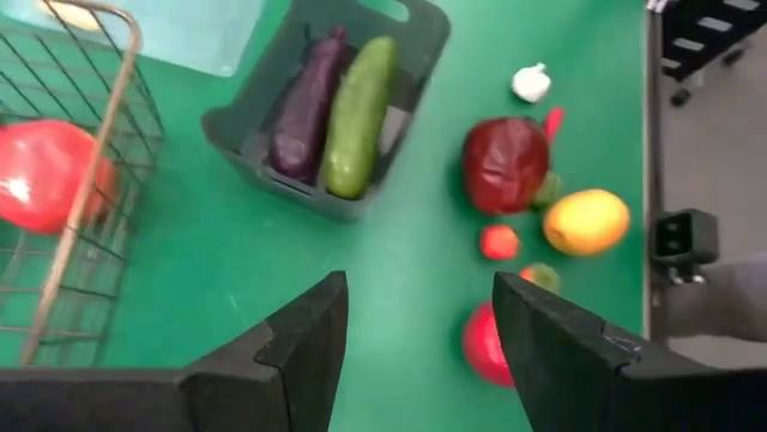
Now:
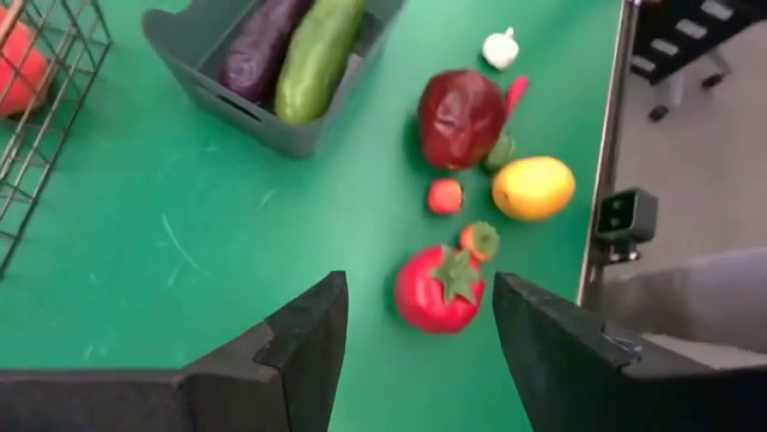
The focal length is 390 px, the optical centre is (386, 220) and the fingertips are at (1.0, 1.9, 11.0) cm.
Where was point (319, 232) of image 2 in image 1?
[378, 291]
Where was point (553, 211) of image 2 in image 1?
[609, 244]
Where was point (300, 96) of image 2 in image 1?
[348, 164]
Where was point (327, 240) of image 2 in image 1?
[387, 298]
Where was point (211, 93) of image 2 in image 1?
[265, 175]
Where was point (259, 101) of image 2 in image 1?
[306, 175]
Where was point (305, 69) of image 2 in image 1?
[349, 137]
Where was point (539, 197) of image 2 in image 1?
[595, 232]
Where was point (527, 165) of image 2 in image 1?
[578, 201]
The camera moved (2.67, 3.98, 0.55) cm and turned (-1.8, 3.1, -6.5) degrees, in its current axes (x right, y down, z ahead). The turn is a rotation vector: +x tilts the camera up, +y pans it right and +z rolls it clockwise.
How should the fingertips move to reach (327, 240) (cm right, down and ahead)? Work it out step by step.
In image 1: (387, 298)
Lens distortion: small
Without the rotation = (387, 298) rotated by (1.8, -3.1, 6.5) degrees = (358, 284)
Disparity in y = 284 - 240 = 44 px
Pixels from centre = 284 - 220 = 64 px
Depth = (focal length · move down - pixels from centre · move ahead) / disparity = (390 · 3.98 - 64 · 0.55) / 44 = (1552.2 - 35.2) / 44 = 1517 / 44 = 34.5 cm
Right of the camera = (x - centre x) · depth / focal length = (327 - 386) · 34.5 / 390 = -5.2 cm
Down from the camera = (y - centre y) · depth / focal length = (240 - 220) · 34.5 / 390 = 1.8 cm
Offset = (right, down, depth) - fingertips = (-5.2, 1.8, 34.5) - (1.0, 1.9, 11.0) = (-6.2, -0.1, 23.5) cm
Between the fingers? no
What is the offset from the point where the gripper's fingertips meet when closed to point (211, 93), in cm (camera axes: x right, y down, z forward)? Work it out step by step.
In image 1: (265, 175)
Lens distortion: small
Without the rotation = (265, 175) rotated by (1.8, -3.1, 6.5) degrees = (248, 147)
Disparity in y = 147 - 93 = 54 px
Pixels from centre = 147 - 220 = -73 px
Depth = (focal length · move down - pixels from centre · move ahead) / disparity = (390 · 3.98 - (-73) · 0.55) / 54 = (1552.2 - (-40.15)) / 54 = 1592.35 / 54 = 29.5 cm
Right of the camera ≈ -13.4 cm
Down from the camera ≈ -9.7 cm
Offset = (right, down, depth) - fingertips = (-13.4, -9.7, 29.5) - (1.0, 1.9, 11.0) = (-14.4, -11.6, 18.5) cm
Between the fingers? no
